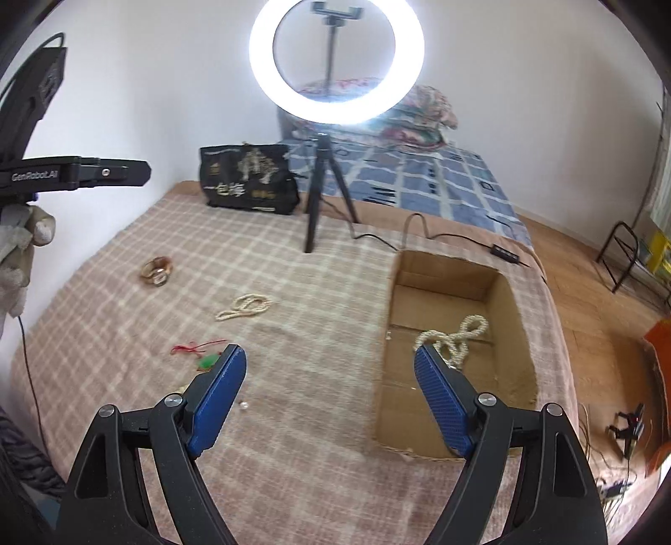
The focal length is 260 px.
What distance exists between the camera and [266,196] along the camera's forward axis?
0.51 m

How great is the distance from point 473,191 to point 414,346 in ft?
2.34

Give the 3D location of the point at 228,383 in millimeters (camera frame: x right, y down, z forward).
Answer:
(-40, 41, 90)

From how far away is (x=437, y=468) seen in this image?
19.2 cm

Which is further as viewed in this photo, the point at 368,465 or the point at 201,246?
the point at 201,246

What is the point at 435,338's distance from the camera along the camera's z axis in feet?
0.98

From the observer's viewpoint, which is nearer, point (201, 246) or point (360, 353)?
point (360, 353)

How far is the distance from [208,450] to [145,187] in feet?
2.16

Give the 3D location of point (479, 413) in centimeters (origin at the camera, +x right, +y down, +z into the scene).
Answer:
(4.8, 4.3, 6.4)

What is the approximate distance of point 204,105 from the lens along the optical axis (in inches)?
24.29

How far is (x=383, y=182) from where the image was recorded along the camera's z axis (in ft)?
2.38

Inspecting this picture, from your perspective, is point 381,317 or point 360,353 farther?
point 381,317

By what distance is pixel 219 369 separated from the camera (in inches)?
3.48

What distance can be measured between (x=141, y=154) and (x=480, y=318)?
2.666 feet

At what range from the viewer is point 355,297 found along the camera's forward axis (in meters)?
0.36

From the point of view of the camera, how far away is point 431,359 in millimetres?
98

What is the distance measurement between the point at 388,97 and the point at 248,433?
1.456ft
